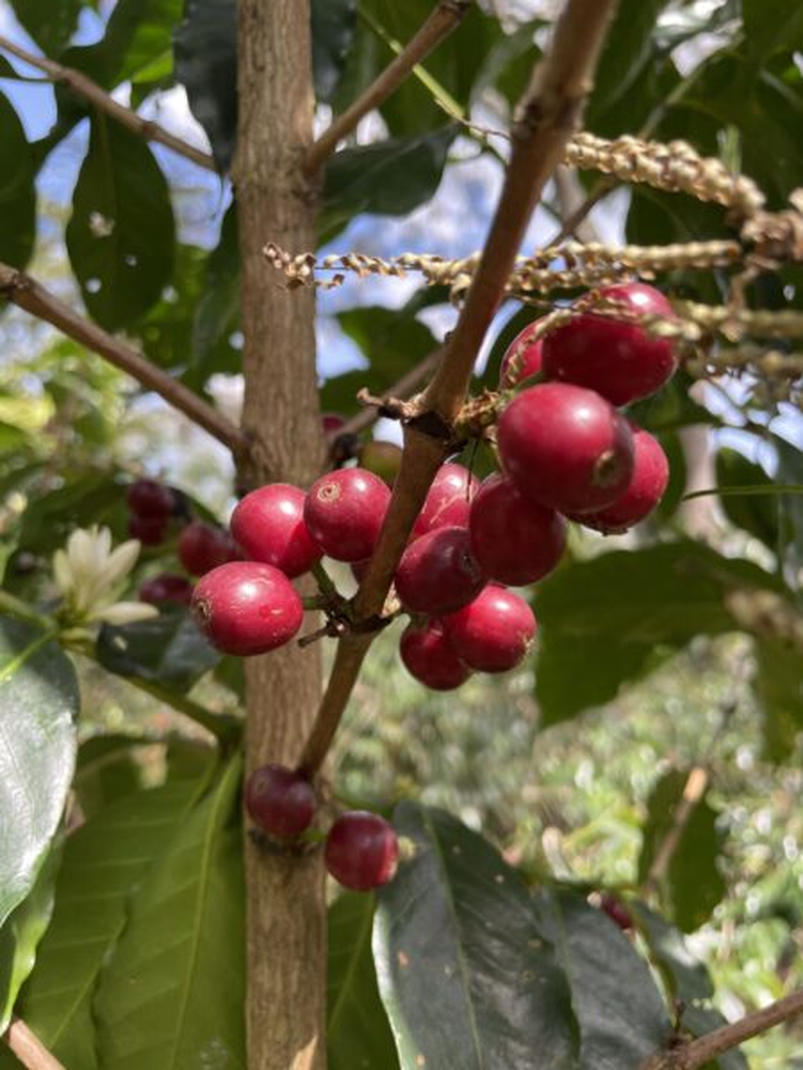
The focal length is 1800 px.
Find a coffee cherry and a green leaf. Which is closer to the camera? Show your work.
Coffee cherry: at (566, 448), depth ~ 20.7 cm
Green leaf: at (629, 617), depth ~ 39.3 cm
Compare the depths: 20.7 < 39.3
Answer: coffee cherry
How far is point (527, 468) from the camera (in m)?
0.209
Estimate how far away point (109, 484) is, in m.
0.367
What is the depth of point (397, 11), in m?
0.346
